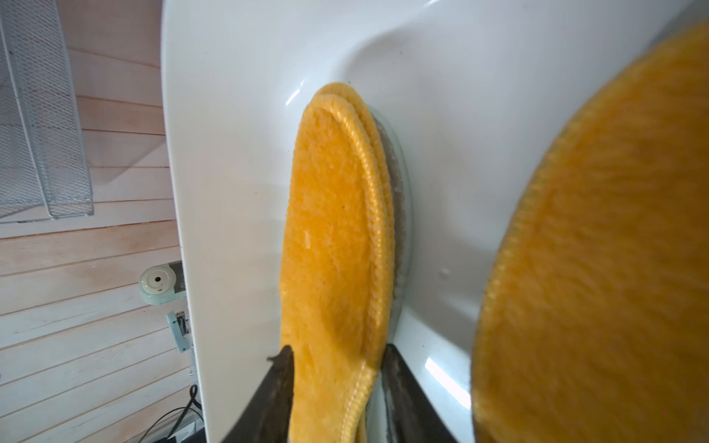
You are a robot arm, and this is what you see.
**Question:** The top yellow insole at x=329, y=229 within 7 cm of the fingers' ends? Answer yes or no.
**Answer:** Yes.

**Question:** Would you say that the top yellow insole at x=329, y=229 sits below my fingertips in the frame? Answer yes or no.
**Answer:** No.

